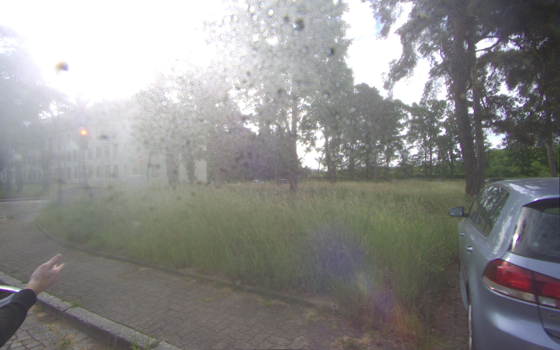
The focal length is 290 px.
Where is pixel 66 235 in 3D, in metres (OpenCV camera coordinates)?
(-5.00, 1.23, 6.67)

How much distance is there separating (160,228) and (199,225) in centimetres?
120

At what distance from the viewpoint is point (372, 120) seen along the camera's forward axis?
48931mm

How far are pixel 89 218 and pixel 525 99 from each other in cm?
1310

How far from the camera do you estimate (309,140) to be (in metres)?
22.2

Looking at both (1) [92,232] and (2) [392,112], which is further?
(2) [392,112]

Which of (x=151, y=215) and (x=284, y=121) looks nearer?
(x=151, y=215)

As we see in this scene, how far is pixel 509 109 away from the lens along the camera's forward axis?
9448 millimetres

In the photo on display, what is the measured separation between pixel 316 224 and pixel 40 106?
31.0 meters

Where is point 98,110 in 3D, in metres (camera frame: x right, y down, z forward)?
(-9.41, -3.46, 14.84)

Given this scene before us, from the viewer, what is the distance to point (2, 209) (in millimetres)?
16138

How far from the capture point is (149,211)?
700 cm

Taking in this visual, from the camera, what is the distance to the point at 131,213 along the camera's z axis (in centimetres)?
653

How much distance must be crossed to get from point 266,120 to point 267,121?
0.35 m

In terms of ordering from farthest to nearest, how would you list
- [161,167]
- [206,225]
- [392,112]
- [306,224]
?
[161,167] > [392,112] > [206,225] > [306,224]

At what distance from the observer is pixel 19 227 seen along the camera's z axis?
9135 mm

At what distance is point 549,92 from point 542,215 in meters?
6.36

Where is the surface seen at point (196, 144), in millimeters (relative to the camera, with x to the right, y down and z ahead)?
(-7521, -3074, 25741)

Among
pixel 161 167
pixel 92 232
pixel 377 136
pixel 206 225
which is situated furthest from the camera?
pixel 161 167

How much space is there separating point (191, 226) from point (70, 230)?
131 inches

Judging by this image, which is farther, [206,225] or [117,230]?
[117,230]

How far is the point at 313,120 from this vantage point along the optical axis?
19.3 m

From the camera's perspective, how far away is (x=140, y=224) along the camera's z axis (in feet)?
19.4
